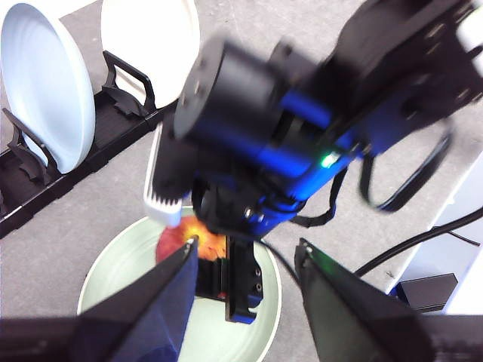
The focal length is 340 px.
Q: In the end effector frame, what up/down move lines me up with the blue plate located at (45, 83)? In metres, please. No need to be exact.
A: 0.04 up
Q: Looking down the gripper's axis, how far ahead of the tips is the blue plate located at (45, 83)? In metres, please. No need to be exact.
A: 0.34
Q: right of the claw: the blue plate located at (45, 83)?
A: No
